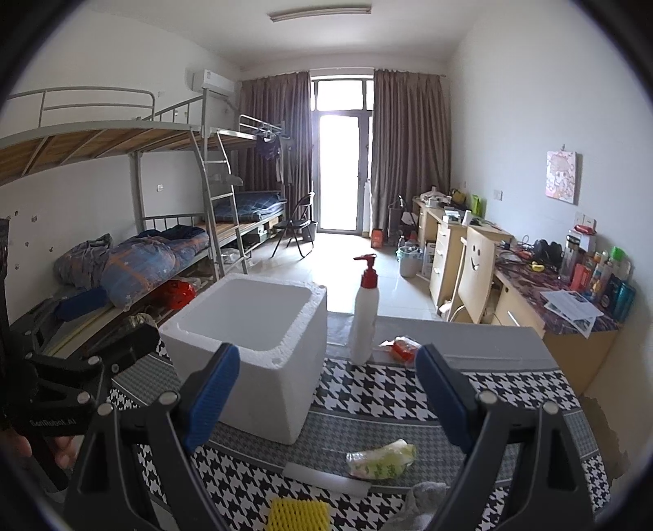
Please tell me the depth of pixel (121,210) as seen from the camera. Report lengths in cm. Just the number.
176
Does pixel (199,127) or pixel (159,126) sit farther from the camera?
pixel (199,127)
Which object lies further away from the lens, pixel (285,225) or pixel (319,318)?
pixel (285,225)
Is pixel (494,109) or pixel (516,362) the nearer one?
pixel (516,362)
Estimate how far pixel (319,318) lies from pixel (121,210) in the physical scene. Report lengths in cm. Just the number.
256
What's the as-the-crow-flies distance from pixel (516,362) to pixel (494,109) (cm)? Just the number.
234
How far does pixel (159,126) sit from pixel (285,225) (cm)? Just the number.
210
